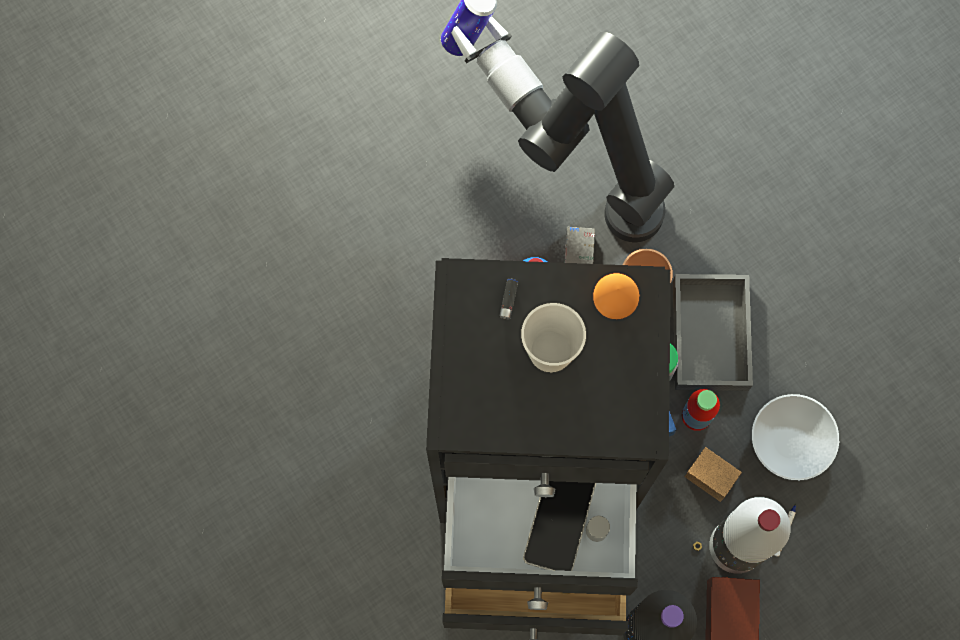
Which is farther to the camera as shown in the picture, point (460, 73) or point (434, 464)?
point (460, 73)

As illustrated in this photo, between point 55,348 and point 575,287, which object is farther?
point 55,348

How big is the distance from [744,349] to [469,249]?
1.611ft

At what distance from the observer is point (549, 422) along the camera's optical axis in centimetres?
196.3

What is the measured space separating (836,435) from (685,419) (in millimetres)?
244

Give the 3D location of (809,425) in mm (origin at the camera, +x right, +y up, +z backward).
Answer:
(542, -173, -2621)

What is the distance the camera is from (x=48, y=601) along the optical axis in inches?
100.62

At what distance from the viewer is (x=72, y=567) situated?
101.17 inches

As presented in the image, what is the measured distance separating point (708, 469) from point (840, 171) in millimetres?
586

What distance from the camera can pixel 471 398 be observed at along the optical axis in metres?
1.971

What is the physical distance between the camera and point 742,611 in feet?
8.171

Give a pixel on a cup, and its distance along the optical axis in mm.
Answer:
(553,336), 1988 mm

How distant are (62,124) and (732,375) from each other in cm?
122.9

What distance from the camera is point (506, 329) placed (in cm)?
199.4

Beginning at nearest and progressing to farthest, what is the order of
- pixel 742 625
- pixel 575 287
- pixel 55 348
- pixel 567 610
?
pixel 575 287 < pixel 567 610 < pixel 742 625 < pixel 55 348

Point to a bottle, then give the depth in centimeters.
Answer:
(750, 535), 231.7 centimeters

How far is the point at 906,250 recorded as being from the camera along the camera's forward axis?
270.6cm

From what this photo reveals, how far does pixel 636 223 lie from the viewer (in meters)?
2.616

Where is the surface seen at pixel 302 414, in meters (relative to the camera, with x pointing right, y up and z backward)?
(-0.293, -0.156, -2.634)
